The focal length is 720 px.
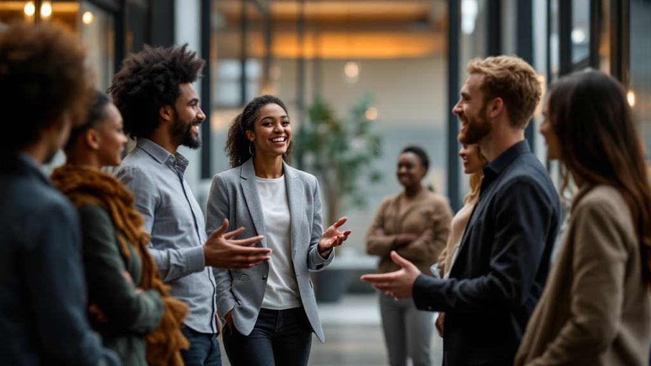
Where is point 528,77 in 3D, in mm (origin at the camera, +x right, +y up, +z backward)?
(634, 329, -2242)

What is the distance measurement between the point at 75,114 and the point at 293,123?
32.6 ft

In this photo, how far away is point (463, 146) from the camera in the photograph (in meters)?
3.45

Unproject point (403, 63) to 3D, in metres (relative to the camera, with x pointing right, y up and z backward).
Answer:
(1.25, 1.92, -11.52)

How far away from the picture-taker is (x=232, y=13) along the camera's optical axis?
9.61 m

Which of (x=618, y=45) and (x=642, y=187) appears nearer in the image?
(x=642, y=187)

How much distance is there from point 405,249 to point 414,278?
2.80m

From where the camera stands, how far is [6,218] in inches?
54.7

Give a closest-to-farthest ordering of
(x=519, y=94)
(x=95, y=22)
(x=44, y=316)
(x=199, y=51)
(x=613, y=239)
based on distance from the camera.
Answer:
(x=44, y=316), (x=613, y=239), (x=519, y=94), (x=95, y=22), (x=199, y=51)

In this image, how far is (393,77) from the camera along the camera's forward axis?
11.5 m

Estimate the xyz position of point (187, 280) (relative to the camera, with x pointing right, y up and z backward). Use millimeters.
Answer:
(-468, -330, -2428)

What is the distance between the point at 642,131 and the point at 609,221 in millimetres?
2834

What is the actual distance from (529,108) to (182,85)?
1.21 metres

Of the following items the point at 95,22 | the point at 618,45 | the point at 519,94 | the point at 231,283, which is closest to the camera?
the point at 519,94

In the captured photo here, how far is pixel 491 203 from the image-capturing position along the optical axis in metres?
2.15

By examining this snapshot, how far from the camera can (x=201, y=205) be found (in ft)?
26.2

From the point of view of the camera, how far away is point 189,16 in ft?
24.0

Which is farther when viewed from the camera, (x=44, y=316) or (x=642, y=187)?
(x=642, y=187)

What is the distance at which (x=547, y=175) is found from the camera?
2.18 m

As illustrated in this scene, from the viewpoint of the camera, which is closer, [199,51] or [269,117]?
[269,117]

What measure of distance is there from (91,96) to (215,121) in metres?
6.77

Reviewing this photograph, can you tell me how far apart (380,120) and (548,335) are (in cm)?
975

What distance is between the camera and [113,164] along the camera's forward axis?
1963mm
